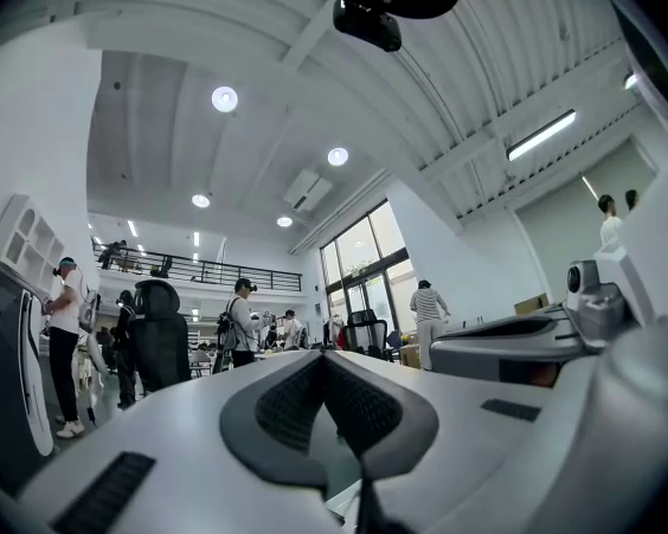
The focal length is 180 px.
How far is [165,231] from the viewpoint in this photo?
471.2 centimetres

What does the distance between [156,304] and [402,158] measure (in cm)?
228.1

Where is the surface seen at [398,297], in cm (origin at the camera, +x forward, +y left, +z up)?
(454.2, -168.9, -80.6)

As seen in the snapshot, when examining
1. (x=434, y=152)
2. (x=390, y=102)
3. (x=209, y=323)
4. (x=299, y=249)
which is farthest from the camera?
(x=299, y=249)

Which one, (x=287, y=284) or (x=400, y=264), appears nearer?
(x=400, y=264)

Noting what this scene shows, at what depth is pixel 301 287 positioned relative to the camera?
7278 mm

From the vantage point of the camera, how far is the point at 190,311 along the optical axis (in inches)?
199.50

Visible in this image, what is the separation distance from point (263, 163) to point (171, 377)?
552.8 cm

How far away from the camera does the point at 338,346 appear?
5031 mm

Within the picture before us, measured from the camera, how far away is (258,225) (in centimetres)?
659.8

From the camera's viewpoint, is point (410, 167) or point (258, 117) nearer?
point (410, 167)

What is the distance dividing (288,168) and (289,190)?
663 mm

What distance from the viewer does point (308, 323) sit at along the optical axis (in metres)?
6.686

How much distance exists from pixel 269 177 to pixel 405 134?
4.687 metres

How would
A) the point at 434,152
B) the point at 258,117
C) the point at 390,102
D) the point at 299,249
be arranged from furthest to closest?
the point at 299,249
the point at 258,117
the point at 434,152
the point at 390,102

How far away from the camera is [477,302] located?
2.866 m

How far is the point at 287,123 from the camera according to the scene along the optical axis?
358.9cm

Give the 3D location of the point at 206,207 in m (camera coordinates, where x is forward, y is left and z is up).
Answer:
(5.277, 4.474, 2.100)

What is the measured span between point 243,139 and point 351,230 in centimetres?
437.9

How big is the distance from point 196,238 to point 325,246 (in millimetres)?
4977

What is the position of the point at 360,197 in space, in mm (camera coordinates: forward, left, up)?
(5127, -810, 2087)

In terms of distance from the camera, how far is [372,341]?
1824mm

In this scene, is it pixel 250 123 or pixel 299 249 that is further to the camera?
pixel 299 249
